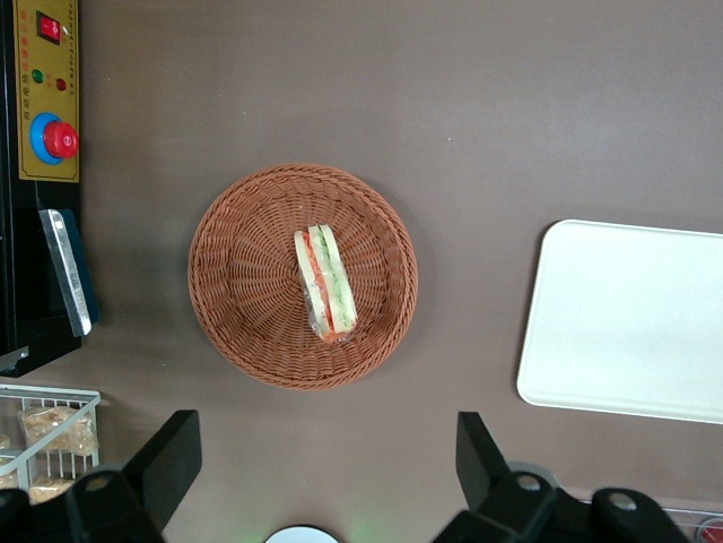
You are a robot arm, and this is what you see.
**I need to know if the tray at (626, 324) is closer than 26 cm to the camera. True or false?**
false

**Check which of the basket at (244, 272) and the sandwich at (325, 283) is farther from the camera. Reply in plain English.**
Of the pair the basket at (244, 272) and the sandwich at (325, 283), the one farther out is the basket.

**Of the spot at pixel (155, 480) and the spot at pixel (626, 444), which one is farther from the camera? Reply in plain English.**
Looking at the spot at pixel (626, 444) and the spot at pixel (155, 480), the one further back is the spot at pixel (626, 444).

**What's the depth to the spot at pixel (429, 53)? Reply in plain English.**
The spot at pixel (429, 53) sits 54.1 cm from the camera.

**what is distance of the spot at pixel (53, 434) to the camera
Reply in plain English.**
In this image, the depth of the spot at pixel (53, 434) is roughly 59.2 cm.

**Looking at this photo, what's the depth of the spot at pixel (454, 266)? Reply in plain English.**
The depth at the spot at pixel (454, 266) is 59.6 cm.

